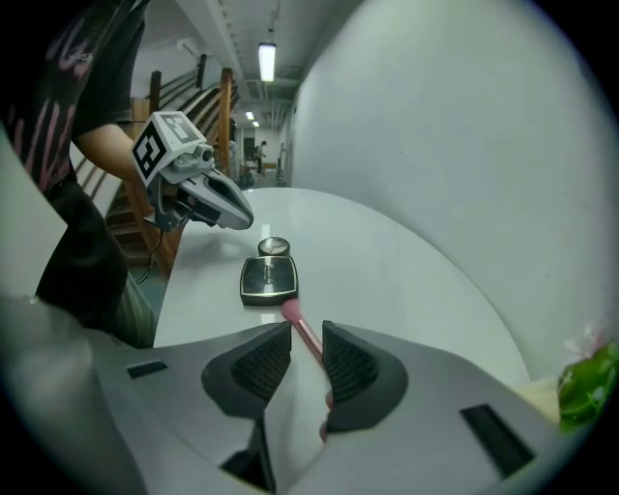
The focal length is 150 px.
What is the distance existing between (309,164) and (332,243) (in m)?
1.495

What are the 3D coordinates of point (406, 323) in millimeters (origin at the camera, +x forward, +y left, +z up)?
(150, -121, -92)

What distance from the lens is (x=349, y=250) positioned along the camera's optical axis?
26.1 centimetres

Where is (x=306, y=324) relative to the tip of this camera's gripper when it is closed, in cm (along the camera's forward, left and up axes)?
(3.4, -0.4, -2.5)

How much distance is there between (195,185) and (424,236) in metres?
0.515

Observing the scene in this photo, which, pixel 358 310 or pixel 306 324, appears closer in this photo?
pixel 306 324

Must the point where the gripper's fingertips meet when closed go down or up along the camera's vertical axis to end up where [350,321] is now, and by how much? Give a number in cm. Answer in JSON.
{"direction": "down", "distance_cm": 2.8}

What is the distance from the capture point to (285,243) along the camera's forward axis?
8.90 inches

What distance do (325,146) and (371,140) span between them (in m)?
0.627

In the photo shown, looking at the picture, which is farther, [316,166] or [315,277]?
[316,166]

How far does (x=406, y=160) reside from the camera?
383 mm

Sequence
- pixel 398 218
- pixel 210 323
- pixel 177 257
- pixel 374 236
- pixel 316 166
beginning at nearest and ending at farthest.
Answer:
pixel 210 323 → pixel 177 257 → pixel 374 236 → pixel 398 218 → pixel 316 166

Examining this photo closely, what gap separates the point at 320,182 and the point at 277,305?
1.214 metres

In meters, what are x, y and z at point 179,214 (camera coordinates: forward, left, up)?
(0.168, 0.187, 0.050)

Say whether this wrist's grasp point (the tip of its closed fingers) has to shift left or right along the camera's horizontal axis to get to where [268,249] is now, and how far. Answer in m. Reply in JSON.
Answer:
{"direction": "left", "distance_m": 0.052}

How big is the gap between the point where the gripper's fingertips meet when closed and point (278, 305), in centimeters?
5.4

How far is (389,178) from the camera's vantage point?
18.52 inches

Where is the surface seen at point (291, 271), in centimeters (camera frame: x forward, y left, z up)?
(17.6, 2.1, -2.8)

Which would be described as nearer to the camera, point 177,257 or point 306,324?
point 306,324

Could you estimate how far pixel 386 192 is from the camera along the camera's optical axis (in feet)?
1.615

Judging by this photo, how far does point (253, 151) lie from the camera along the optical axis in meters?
3.796

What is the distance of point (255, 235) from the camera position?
0.268 m

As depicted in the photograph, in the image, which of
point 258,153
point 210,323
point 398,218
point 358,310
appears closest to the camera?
point 210,323

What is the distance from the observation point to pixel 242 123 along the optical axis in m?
3.448

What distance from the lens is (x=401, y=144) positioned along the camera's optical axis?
38.6cm

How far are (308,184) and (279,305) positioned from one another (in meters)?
1.594

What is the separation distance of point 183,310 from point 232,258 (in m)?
0.101
